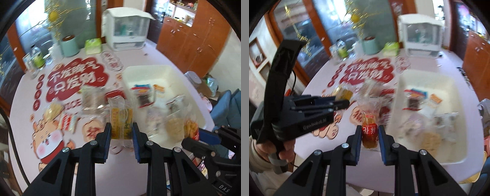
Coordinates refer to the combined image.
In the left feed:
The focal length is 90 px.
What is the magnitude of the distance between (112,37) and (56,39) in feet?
1.342

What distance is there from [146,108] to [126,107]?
23.6cm

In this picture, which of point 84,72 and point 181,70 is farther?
point 181,70

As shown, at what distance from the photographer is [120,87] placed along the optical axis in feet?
1.264

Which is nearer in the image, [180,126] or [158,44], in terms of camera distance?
[180,126]

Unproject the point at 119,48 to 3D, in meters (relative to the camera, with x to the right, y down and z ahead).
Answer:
(-0.003, -0.352, 0.540)

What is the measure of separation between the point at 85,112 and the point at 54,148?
0.186m

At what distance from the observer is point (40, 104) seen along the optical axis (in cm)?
31.6

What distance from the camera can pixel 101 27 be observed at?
0.494 meters

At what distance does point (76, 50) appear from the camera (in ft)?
1.655

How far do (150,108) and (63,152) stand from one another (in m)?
0.307

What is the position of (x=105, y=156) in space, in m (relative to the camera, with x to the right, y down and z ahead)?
(-0.013, 0.048, 0.070)

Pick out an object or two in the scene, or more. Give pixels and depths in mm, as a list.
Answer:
- white cabinet box (128, 28): 437 mm
- green tissue pack (92, 46): 474 mm
- yellow-green snack packet (121, 118): 110 mm
- mint canister (69, 47): 447 mm
- red-and-white printed table cover (75, 80): 397 mm

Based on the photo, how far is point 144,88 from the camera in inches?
13.90

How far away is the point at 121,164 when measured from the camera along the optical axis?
0.776 feet

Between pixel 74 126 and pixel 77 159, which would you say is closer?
pixel 77 159

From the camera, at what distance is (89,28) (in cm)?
48.9

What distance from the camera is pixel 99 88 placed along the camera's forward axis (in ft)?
1.041
